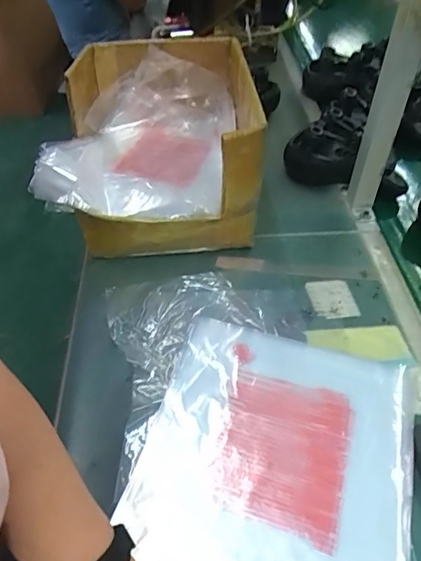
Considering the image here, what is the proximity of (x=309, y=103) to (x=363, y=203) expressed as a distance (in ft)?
1.216

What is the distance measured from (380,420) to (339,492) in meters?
0.113

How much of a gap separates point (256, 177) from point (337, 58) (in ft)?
1.881

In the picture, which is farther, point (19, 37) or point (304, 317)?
point (19, 37)

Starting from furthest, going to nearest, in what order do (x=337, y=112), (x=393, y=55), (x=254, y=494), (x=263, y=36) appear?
(x=263, y=36) > (x=337, y=112) > (x=393, y=55) > (x=254, y=494)

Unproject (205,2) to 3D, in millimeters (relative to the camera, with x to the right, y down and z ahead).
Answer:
(-13, -717, 1145)

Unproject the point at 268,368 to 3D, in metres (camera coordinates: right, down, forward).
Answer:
(0.083, 0.126, 0.632)

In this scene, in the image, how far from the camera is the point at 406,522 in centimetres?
48.8

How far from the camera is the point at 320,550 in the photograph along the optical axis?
1.568ft

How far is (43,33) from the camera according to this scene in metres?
1.727

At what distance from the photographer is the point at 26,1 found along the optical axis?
1673 mm

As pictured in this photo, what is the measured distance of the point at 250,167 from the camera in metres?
0.654

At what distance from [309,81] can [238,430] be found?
2.988ft

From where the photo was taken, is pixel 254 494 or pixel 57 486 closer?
pixel 57 486

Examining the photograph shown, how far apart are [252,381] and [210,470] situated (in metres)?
0.135

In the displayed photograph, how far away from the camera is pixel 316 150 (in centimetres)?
87.3

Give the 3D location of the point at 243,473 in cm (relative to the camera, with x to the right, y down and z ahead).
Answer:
(4.0, 23.1, 53.1)

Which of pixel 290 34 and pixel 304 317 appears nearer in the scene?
pixel 304 317

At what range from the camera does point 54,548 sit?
334 millimetres

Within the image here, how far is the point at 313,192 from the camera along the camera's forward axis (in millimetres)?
910

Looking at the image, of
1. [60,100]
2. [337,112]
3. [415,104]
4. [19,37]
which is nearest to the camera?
[337,112]

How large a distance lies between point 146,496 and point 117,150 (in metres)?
0.654

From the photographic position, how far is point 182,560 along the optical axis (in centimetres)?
47.3
